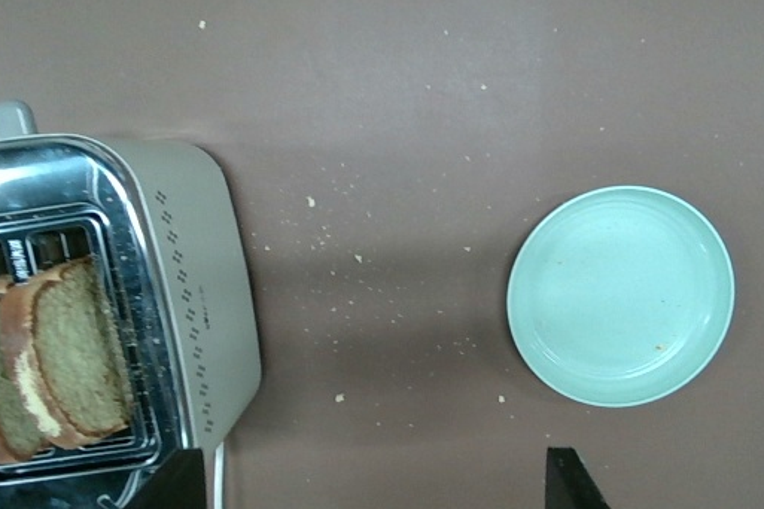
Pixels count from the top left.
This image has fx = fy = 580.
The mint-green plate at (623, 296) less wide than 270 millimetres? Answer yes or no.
Yes.
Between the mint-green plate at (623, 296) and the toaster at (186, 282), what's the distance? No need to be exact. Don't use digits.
Three hundred sixty-eight millimetres.
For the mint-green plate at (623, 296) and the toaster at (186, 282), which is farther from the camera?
The mint-green plate.
